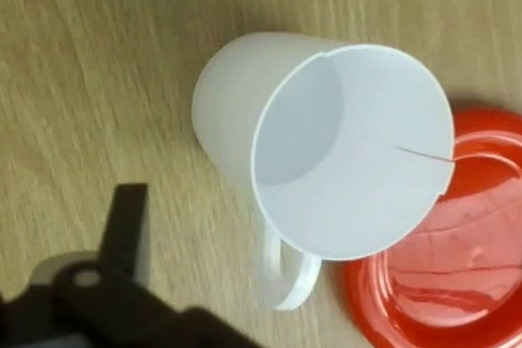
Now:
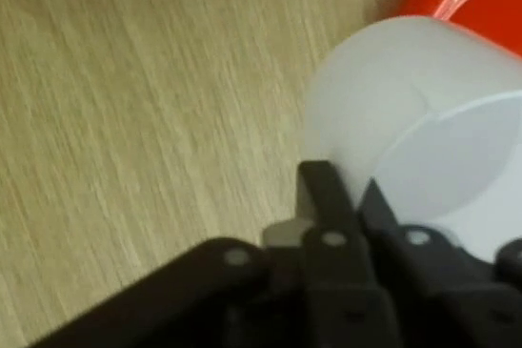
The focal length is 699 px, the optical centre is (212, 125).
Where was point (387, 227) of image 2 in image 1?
on the gripper
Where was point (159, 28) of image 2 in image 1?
[149, 186]
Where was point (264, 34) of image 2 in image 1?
hidden
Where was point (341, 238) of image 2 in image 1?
on the gripper
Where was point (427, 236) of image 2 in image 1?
on the gripper
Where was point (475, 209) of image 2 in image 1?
out of view
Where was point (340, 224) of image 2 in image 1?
on the gripper
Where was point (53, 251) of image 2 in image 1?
out of view
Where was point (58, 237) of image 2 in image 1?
out of view
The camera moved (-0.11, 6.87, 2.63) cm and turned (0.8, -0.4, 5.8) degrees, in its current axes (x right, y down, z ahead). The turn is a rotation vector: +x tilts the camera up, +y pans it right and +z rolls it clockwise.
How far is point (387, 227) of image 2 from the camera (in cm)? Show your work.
In image 1: it moves with the camera, so can't triangulate
Depth ≈ 13.5 cm
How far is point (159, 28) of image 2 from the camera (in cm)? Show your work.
In image 1: (149, 186)
Lens distortion: small
Corrected for the turn = (149, 186) rotated by (-0.8, 0.4, -5.8) degrees = (161, 202)
Disparity in y = 202 − 28 = 174 px
Pixels from centre = 202 − 125 = 77 px
Depth = (focal length × move down − pixels from centre × move ahead) ÷ disparity = (699 × 6.87 − 77 × 2.63) ÷ 174 = (4802.13 − 202.51) ÷ 174 = 4599.62 ÷ 174 = 26.4 cm
